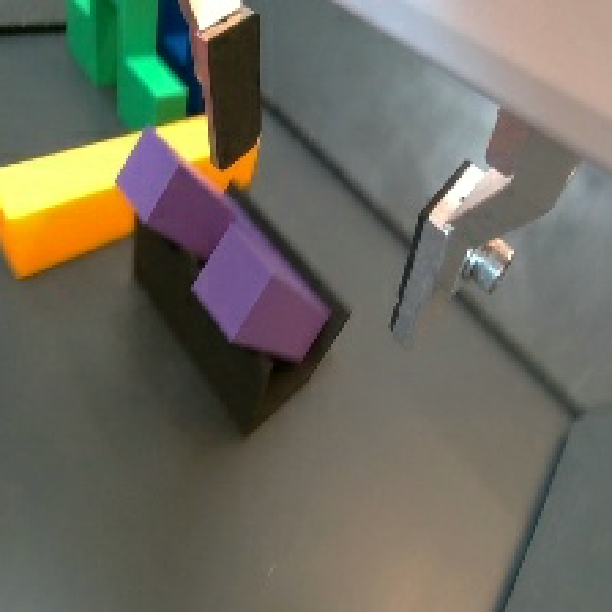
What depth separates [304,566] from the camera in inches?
8.67

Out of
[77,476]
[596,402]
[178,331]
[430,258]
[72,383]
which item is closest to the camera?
[430,258]

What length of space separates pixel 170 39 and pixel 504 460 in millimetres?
409

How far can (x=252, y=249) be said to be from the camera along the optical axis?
0.194 metres

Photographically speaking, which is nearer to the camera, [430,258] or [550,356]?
[430,258]

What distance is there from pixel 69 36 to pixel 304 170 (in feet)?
0.830

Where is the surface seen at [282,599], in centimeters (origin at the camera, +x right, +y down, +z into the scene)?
(-1.1, 10.8, 20.8)

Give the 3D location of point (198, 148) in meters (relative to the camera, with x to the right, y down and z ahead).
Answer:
(-0.084, -0.091, 0.329)

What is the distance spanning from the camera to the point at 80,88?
39.1cm

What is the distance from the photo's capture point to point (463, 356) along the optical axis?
0.353m

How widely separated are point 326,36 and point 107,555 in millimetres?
429

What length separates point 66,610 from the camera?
0.582ft

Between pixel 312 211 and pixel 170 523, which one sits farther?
pixel 312 211

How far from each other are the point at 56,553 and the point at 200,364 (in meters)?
0.105

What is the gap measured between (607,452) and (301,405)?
0.705 feet

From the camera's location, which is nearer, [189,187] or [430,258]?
[430,258]

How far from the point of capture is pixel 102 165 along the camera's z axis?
0.928ft

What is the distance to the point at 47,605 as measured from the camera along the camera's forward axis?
0.176 meters

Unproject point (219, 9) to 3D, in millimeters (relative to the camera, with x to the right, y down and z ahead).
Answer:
(-28, -73, 139)

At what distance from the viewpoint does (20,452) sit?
205mm

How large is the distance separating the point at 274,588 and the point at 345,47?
40.5 cm

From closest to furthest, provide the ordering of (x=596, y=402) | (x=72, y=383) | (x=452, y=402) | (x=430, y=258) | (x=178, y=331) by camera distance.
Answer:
(x=430, y=258)
(x=72, y=383)
(x=178, y=331)
(x=452, y=402)
(x=596, y=402)

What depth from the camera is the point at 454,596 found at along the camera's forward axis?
0.780 feet
